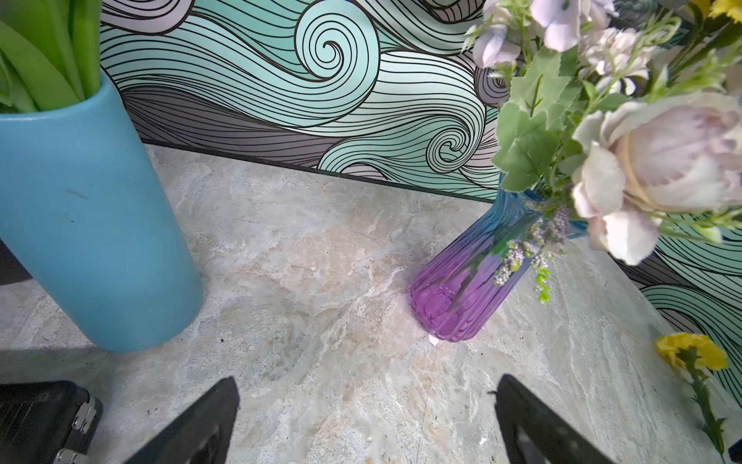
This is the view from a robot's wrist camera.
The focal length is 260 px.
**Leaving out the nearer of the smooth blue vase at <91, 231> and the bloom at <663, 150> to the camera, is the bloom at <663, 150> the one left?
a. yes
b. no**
b

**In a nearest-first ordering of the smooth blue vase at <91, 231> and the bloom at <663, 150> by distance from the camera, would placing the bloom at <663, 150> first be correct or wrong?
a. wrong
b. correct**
b

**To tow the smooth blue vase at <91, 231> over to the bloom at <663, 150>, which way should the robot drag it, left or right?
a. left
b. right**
b

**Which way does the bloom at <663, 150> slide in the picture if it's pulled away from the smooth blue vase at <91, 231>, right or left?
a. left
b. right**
b

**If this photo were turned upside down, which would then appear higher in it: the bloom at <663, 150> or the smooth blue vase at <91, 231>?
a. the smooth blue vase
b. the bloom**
a

